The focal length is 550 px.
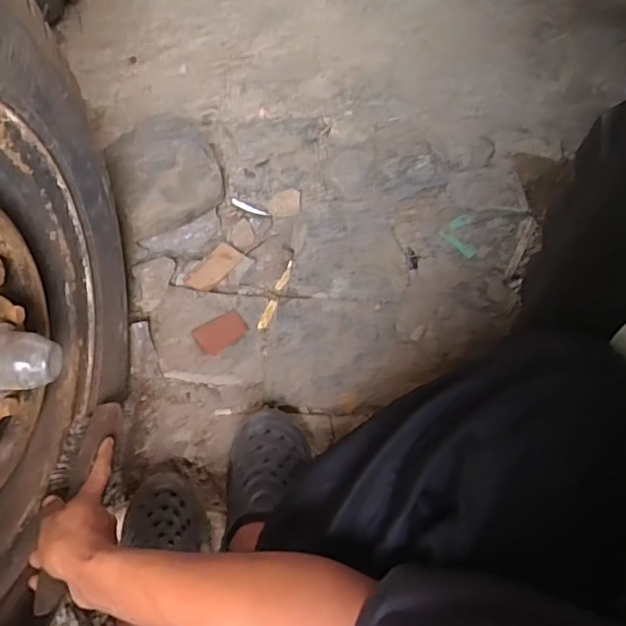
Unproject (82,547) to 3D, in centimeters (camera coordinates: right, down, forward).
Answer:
(-20.5, 20.9, 48.8)

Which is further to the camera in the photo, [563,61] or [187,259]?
[563,61]

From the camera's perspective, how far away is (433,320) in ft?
2.826

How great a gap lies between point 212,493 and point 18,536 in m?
0.256

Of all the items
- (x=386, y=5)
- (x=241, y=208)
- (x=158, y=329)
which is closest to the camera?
(x=158, y=329)

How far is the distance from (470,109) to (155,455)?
0.812 meters

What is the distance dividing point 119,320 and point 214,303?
0.163m

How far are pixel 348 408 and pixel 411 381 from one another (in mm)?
106

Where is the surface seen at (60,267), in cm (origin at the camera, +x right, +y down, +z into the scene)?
(-30.0, -5.4, 65.2)

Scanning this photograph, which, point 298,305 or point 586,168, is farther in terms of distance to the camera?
point 298,305

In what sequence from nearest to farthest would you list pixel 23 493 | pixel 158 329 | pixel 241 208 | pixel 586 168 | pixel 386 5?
1. pixel 586 168
2. pixel 23 493
3. pixel 158 329
4. pixel 241 208
5. pixel 386 5

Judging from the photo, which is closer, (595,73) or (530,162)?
(530,162)

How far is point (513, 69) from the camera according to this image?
102.3cm

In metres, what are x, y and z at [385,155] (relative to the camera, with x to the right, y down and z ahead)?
(0.129, -0.279, 0.975)

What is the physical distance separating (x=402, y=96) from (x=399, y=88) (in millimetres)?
19

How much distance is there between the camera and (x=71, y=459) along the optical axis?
24.76 inches

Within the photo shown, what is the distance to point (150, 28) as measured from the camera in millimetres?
1191

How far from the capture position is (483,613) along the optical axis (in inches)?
12.84

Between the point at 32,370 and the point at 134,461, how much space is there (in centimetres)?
36.1

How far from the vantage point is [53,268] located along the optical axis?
2.131 ft

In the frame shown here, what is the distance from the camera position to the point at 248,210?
0.991 metres

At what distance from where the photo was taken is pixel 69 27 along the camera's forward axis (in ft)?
3.936

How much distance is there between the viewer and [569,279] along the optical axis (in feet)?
1.420
